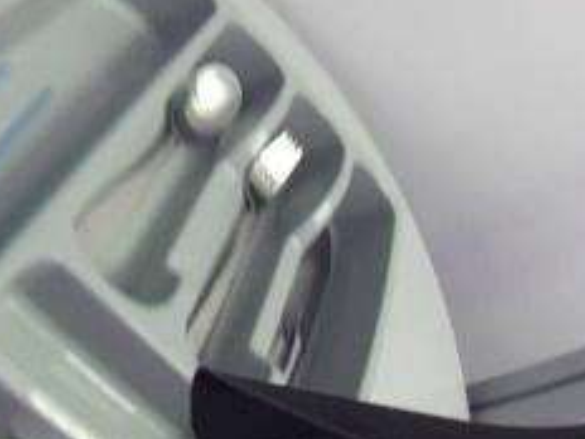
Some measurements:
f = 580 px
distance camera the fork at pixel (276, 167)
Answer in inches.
The fork at pixel (276, 167) sits about 15.7 inches away.
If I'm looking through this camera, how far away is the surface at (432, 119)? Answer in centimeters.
Estimated at 64.9 centimeters.
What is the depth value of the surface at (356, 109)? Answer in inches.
It's about 25.9 inches away.
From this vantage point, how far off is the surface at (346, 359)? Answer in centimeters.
Close to 33.6 centimeters.
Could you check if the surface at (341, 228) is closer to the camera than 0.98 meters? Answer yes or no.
Yes.
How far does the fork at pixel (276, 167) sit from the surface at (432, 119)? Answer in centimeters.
31.8 centimeters or so.
